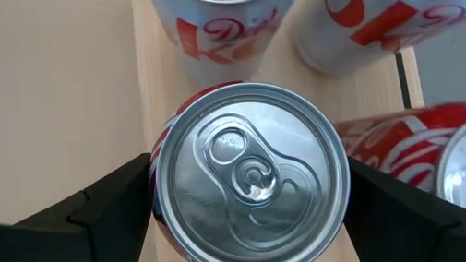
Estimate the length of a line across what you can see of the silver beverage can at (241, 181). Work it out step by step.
True size: about 5.8 cm
Edges: (152, 181), (349, 181)
Size in pixels = 349 - 152 = 197 px
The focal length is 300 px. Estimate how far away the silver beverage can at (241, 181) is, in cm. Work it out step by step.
Distance from the camera = focal length * true size / size in pixels = 300 * 5.8 / 197 = 8.8 cm
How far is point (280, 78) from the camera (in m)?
0.224
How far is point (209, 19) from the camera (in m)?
0.111
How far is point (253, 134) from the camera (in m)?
0.092
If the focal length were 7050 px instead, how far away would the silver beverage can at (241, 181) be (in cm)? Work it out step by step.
Distance from the camera = focal length * true size / size in pixels = 7050 * 5.8 / 197 = 207.6 cm
